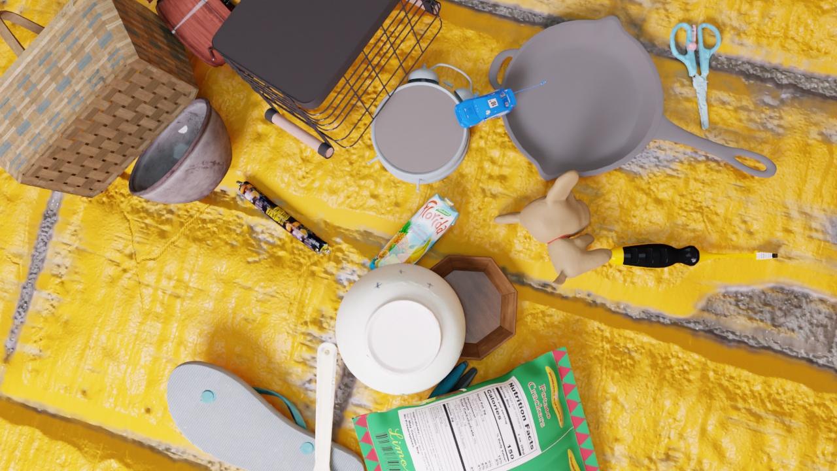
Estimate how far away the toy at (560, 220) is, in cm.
69.8
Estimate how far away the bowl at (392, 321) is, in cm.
67.5
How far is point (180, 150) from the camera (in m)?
0.71
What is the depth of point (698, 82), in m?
0.73
